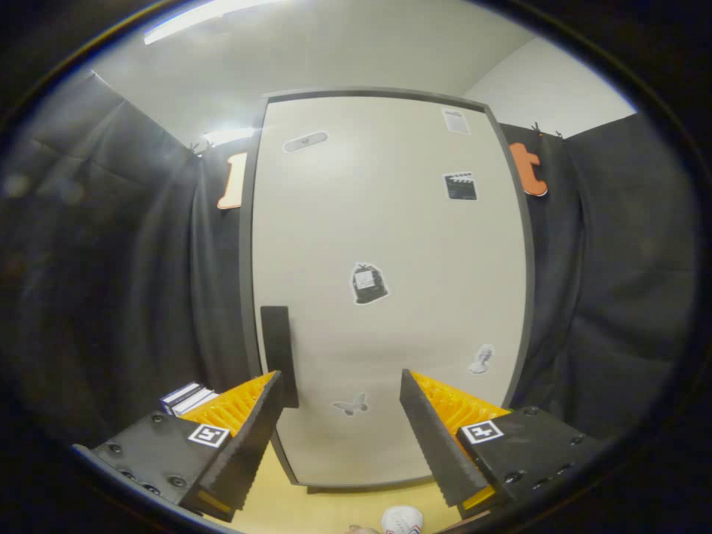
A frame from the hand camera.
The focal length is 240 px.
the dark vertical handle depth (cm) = 24.5
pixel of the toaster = not visible
